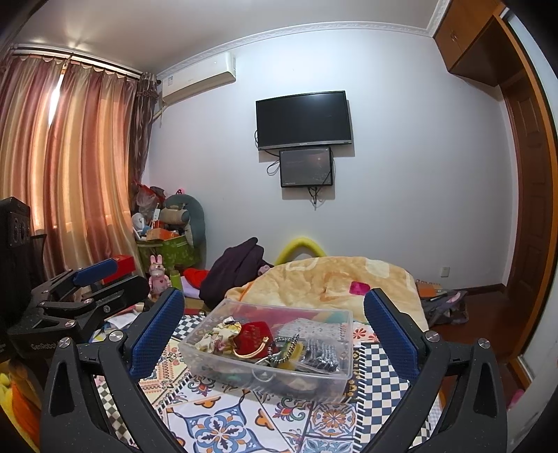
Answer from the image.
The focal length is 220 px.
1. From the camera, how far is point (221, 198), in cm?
about 185.9 cm
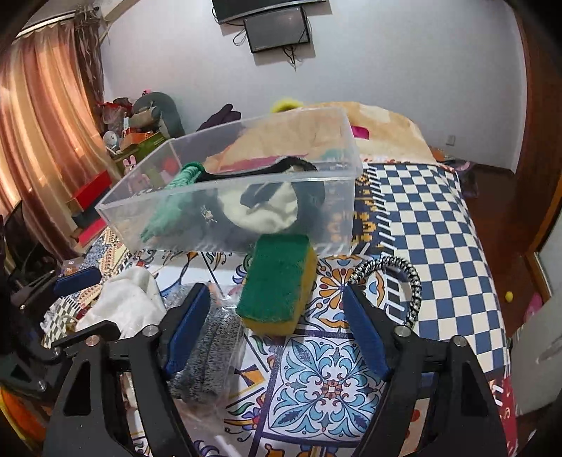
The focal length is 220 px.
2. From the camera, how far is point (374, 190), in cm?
about 20.6 cm
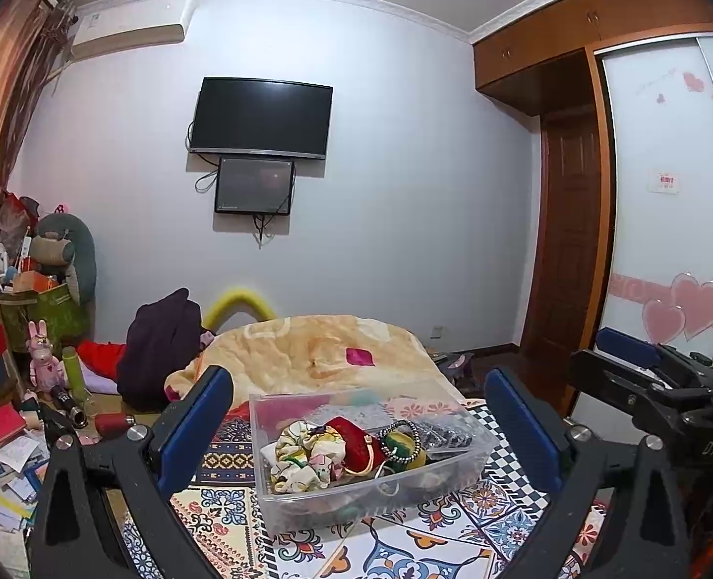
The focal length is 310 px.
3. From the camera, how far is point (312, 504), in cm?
about 21.8 cm
